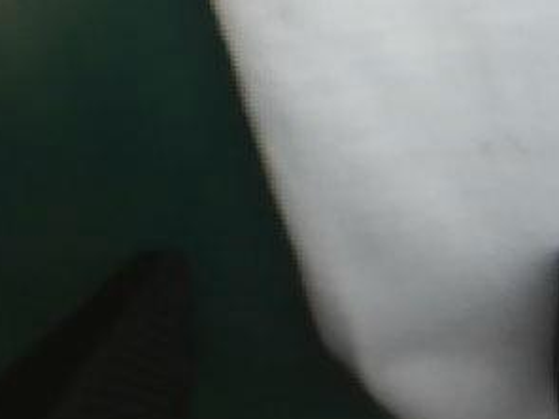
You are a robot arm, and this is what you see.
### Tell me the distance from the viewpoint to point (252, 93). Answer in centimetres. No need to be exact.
Roughly 11cm.

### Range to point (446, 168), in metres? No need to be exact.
Roughly 0.11m.

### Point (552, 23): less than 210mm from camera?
Yes.

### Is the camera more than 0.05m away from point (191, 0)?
Yes.

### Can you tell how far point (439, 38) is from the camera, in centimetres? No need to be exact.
Roughly 10cm.

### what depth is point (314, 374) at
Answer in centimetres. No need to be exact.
Roughly 13cm.

